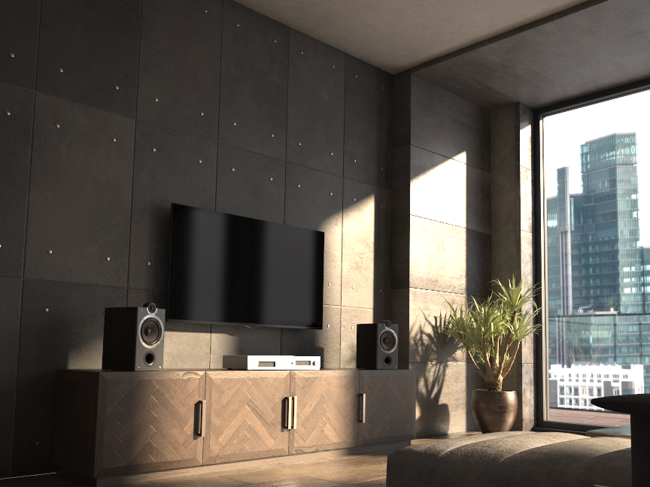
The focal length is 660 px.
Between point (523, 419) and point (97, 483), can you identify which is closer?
point (97, 483)

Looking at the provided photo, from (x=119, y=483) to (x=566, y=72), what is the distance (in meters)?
4.61

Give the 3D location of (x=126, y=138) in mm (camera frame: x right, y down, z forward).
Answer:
(-1176, -617, 4005)

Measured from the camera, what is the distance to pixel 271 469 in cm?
369

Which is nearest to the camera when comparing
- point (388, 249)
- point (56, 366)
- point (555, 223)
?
point (56, 366)

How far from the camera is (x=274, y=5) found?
4.74m

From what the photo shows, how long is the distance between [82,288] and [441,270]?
306 centimetres

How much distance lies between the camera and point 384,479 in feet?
11.2

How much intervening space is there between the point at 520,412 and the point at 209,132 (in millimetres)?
3577

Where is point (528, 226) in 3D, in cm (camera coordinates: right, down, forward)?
(187, -15, 610)

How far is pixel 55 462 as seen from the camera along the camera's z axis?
343 centimetres

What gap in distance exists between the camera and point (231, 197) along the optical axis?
4.49 meters

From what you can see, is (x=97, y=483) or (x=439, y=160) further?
(x=439, y=160)

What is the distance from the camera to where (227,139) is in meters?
4.52

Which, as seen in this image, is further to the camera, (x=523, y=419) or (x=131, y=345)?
(x=523, y=419)

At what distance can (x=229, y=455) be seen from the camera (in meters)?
3.63

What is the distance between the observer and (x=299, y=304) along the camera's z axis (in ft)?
15.4

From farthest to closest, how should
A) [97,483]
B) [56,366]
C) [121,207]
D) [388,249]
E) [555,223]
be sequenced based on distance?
[555,223] > [388,249] > [121,207] > [56,366] > [97,483]

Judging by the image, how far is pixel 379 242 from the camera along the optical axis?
5459mm

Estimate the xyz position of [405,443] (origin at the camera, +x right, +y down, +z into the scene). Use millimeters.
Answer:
(574, 1436, 4668)

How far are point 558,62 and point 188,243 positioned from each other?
3.32 metres

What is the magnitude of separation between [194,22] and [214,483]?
290 centimetres

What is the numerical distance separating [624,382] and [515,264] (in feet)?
4.46
